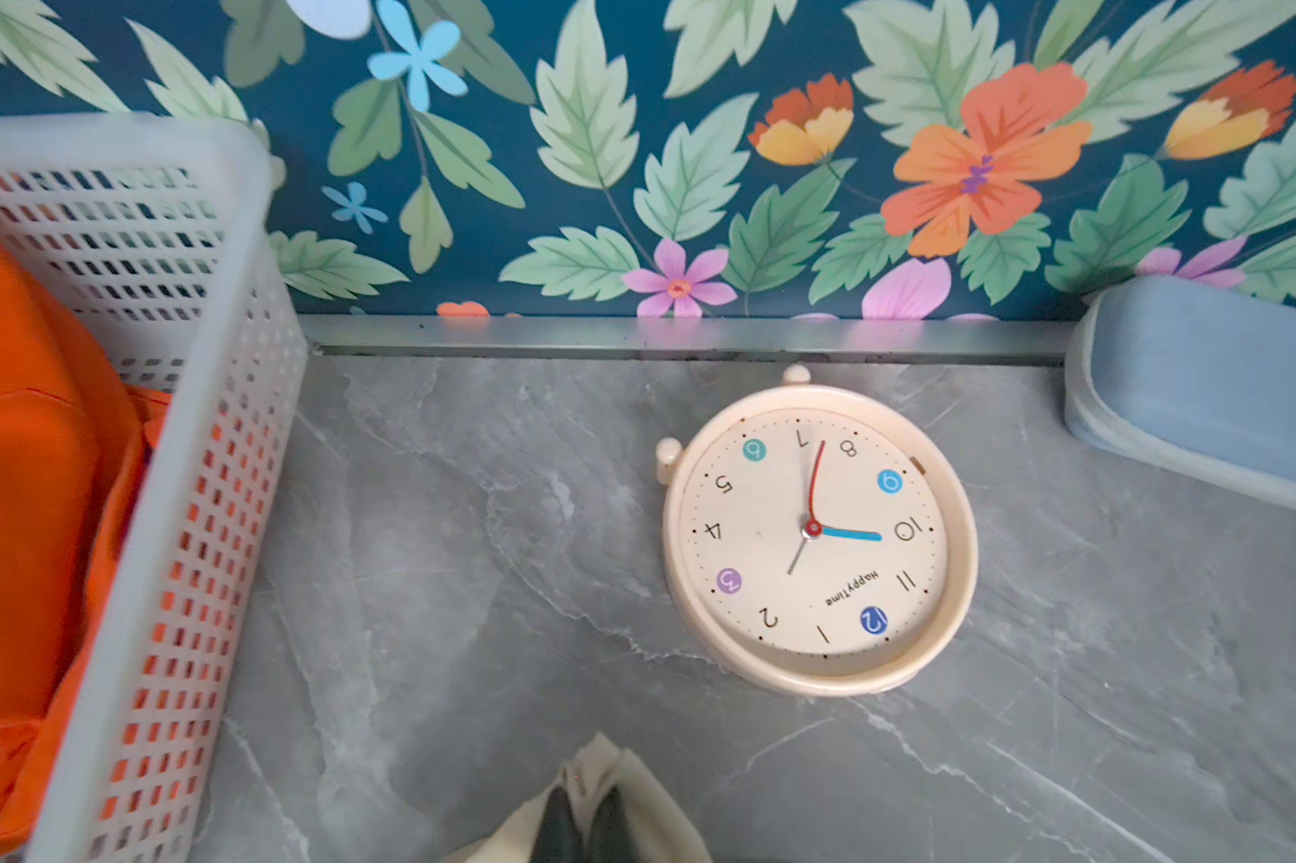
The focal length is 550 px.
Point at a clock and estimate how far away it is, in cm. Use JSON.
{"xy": [821, 538], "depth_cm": 23.6}
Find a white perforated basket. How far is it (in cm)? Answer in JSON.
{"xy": [126, 203], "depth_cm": 26.4}
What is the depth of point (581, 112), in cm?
23.4
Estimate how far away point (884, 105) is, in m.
0.22
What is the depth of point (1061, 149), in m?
0.23
